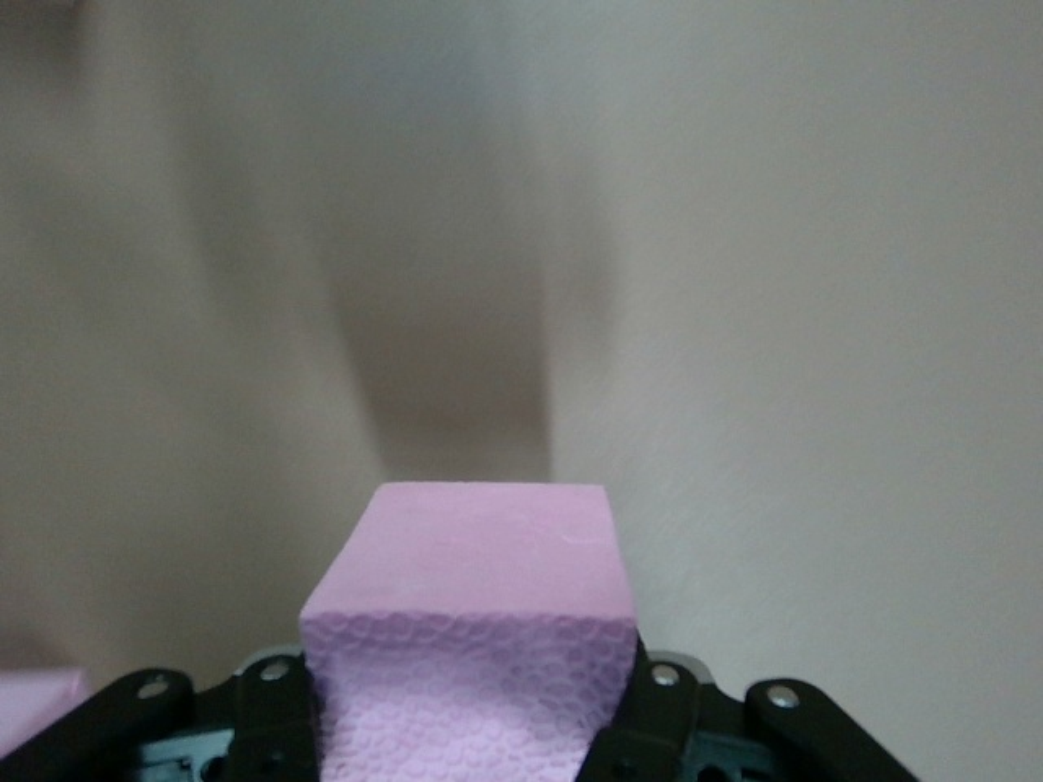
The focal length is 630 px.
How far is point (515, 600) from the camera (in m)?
0.12
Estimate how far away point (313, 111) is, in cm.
21.2
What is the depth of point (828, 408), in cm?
23.1
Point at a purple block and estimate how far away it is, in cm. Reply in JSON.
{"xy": [468, 628], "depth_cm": 11.4}
